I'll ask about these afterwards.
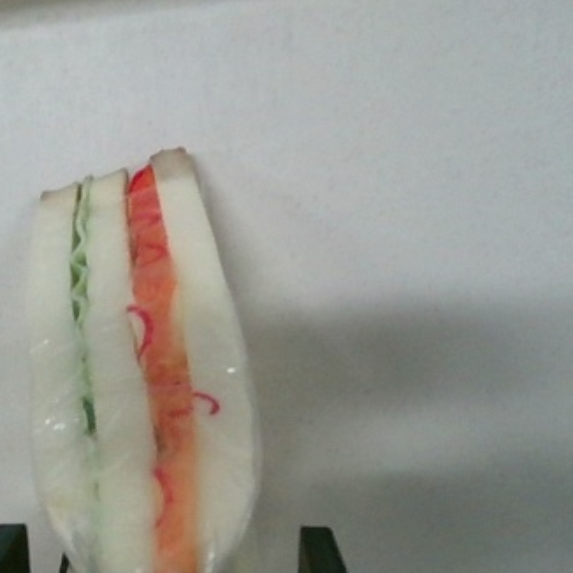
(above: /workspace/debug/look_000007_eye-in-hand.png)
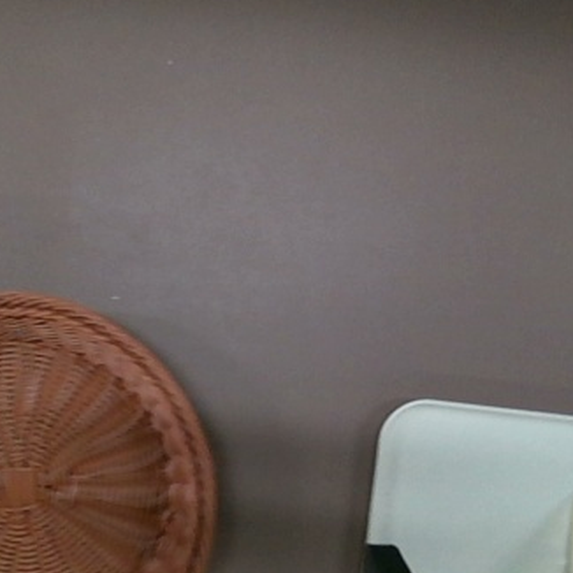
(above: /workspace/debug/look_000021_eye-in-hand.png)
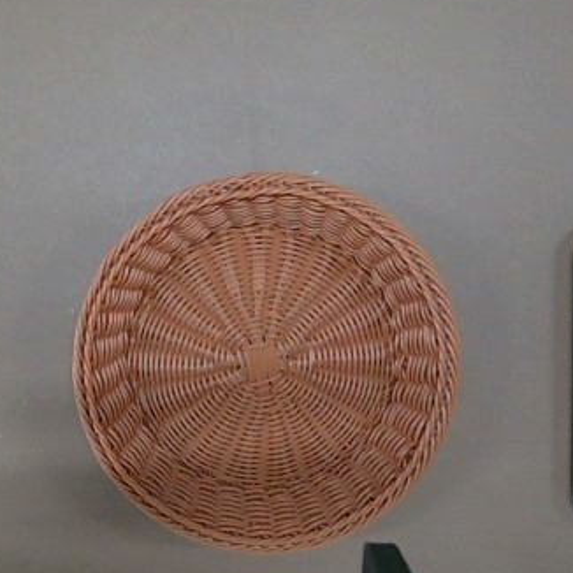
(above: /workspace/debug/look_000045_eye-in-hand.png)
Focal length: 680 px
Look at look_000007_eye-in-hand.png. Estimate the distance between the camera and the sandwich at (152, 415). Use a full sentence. The sandwich at (152, 415) lies at roughly 142 mm from the camera.
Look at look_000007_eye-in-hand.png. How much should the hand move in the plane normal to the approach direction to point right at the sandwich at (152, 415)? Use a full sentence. The in-plane displacement between the gripper axis and the sandwich at (152, 415) amounts to 2 mm left and 39 mm up.
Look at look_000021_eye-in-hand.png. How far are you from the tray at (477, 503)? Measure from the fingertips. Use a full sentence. The tray at (477, 503) lies roughly 407 mm from the fingertips.
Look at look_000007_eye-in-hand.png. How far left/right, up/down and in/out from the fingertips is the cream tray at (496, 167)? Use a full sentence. Along the gripper's own axes, the cream tray at (496, 167) is offset from the fingertips by 95 mm right, 94 mm up and 54 mm forward.
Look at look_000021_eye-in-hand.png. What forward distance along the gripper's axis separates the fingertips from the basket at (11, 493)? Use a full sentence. The approach depth from the fingertips to the basket at (11, 493) is about 336 mm.
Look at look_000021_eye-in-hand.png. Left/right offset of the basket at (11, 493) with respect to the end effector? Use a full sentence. I need to move sideways to line up with the basket at (11, 493), and the move is 142 mm left.
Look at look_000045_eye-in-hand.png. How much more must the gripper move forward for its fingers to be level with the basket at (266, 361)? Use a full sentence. The approach depth from the fingertips to the basket at (266, 361) is about 393 mm.
